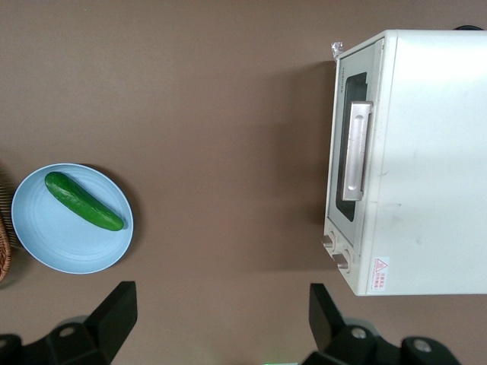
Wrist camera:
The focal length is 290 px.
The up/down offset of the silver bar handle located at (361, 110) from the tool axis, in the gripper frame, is 0.12 m up.
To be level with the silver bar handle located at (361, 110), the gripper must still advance 0.24 m.
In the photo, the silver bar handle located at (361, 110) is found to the right of the gripper.
